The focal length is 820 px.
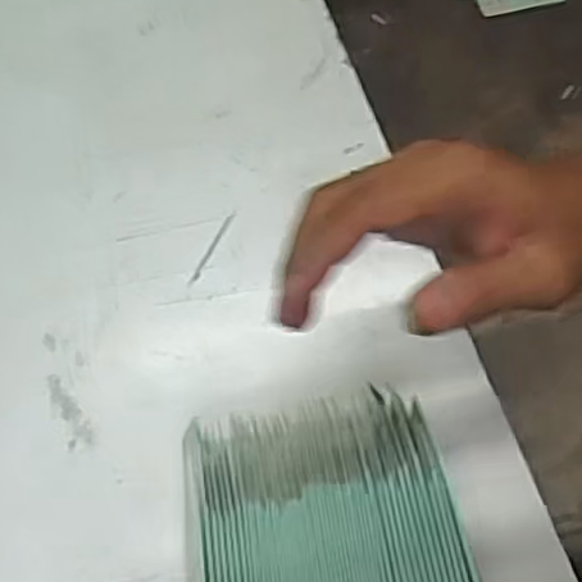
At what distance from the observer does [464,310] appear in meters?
0.286

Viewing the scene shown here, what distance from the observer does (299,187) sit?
1.736 feet

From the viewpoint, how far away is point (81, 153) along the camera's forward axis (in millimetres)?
547

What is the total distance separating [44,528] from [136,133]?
25.8cm

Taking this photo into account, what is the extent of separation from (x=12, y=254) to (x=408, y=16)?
3.785ft

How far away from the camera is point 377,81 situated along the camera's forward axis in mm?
1442

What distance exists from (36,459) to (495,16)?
1.299m

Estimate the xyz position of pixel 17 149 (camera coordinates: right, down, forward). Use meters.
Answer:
(-0.178, -0.093, 0.549)

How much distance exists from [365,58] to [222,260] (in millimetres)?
1044

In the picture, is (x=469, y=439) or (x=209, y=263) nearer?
(x=469, y=439)

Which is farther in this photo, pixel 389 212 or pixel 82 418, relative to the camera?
pixel 82 418

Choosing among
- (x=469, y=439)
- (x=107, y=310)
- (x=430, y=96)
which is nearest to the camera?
(x=469, y=439)

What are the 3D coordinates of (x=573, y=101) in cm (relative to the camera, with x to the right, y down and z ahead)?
(49.4, -33.0, 141.0)

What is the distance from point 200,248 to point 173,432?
119 millimetres

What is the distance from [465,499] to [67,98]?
37.2cm

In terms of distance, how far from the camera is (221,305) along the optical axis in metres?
0.493

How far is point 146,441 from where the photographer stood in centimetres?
46.1

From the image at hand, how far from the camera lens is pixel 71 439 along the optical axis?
46.5cm

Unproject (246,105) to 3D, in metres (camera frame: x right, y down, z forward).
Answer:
(-0.030, -0.127, 0.566)

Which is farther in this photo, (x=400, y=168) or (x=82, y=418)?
(x=82, y=418)

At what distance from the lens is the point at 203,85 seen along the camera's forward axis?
1.889ft

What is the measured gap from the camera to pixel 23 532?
17.53 inches

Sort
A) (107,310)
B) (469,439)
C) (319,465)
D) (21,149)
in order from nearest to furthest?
(319,465)
(469,439)
(107,310)
(21,149)
